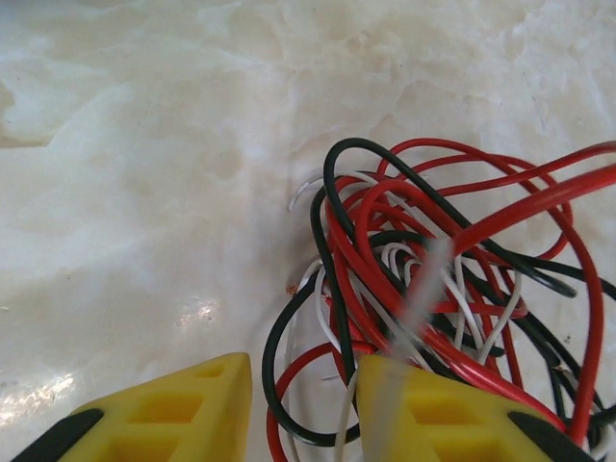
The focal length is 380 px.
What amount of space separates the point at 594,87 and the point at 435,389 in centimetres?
28.6

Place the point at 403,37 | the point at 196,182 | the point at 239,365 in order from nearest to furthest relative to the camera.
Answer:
the point at 239,365 < the point at 196,182 < the point at 403,37

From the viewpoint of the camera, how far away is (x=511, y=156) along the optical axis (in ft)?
0.657

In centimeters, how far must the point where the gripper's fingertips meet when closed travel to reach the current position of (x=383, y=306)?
2.6

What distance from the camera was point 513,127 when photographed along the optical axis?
207 mm

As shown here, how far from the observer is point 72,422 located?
0.061 meters

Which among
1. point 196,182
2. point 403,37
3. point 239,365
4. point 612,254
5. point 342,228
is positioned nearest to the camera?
point 239,365

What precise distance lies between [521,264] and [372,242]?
5.3cm

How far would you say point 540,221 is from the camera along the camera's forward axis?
196 millimetres

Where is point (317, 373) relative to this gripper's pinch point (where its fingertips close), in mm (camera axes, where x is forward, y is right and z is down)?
(33, 4, 13)

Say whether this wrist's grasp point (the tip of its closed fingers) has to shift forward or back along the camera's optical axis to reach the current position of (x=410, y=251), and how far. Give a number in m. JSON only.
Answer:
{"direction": "forward", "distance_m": 0.036}

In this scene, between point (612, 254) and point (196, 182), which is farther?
point (612, 254)

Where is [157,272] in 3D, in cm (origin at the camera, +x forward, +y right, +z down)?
(11.5, -4.4, 1.2)

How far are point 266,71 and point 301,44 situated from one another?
0.024 meters

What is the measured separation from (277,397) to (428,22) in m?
0.201

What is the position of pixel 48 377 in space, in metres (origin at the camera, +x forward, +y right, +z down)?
(0.098, -0.066, 0.038)

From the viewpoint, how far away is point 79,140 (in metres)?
0.116

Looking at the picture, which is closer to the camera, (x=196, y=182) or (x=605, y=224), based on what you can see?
(x=196, y=182)

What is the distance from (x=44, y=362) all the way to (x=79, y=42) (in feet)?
0.328

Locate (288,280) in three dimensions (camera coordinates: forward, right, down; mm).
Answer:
(132, -5, 16)

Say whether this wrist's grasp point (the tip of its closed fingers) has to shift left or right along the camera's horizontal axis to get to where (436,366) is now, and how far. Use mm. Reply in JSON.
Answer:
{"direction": "right", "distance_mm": 34}

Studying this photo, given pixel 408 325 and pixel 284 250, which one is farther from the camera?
pixel 284 250

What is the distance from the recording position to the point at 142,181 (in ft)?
0.395

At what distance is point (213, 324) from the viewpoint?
0.118 m

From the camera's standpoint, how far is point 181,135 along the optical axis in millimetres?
130

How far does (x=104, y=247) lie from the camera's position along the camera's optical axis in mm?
111
